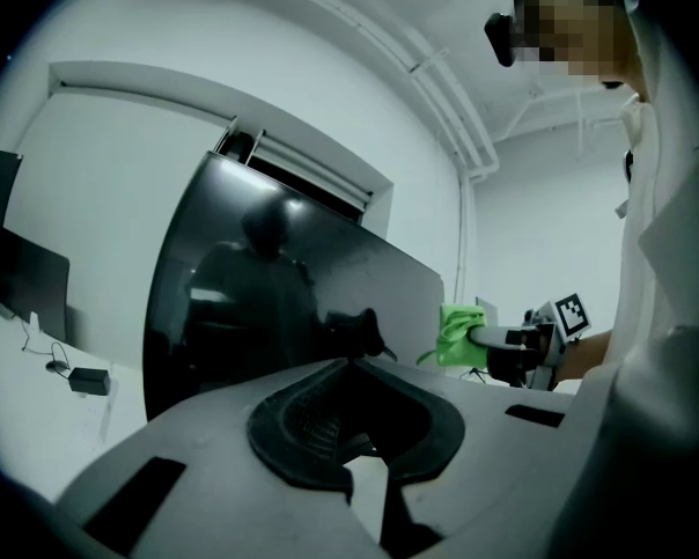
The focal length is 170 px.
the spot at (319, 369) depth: 3.8 inches
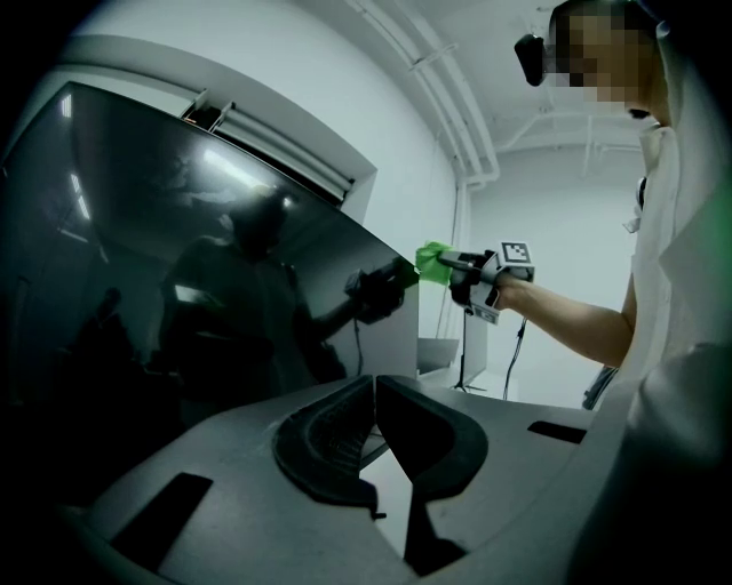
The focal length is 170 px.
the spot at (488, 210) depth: 63.8 inches
